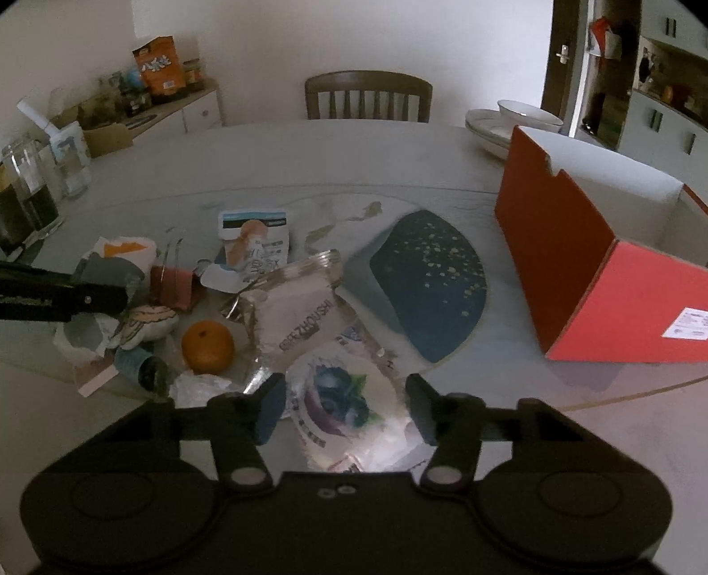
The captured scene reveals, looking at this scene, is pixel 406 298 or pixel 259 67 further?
pixel 259 67

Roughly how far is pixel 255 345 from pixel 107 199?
0.467 meters

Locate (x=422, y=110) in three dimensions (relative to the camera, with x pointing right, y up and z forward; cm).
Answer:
(24.1, 62.0, 103.1)

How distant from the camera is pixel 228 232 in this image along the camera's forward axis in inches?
11.62

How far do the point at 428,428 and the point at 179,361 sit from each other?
186 millimetres

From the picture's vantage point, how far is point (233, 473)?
5.4 centimetres

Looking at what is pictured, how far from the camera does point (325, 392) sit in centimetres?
13.4

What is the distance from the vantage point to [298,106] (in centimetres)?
114.9

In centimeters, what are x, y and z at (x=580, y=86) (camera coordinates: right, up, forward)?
(197.3, 177.7, 199.3)

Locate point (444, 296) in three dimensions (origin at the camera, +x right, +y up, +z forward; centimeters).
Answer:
(7.2, -0.7, 25.8)

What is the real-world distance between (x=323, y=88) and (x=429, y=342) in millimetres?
1125

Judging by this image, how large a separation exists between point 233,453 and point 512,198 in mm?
326

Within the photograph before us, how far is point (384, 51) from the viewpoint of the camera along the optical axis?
987 millimetres

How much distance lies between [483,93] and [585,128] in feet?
6.450

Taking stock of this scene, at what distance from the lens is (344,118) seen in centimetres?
114.8

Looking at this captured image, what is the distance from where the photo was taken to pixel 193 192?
40.3 cm

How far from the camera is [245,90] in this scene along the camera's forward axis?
1.090 meters

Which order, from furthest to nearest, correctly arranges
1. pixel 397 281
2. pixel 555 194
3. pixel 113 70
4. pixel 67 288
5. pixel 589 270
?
pixel 113 70, pixel 397 281, pixel 555 194, pixel 589 270, pixel 67 288

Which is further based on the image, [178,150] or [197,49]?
[197,49]

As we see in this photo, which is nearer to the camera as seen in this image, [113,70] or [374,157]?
[374,157]

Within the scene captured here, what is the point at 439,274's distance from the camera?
0.277 meters

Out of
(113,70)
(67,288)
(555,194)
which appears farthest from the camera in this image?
(113,70)

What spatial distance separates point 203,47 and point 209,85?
0.569 feet
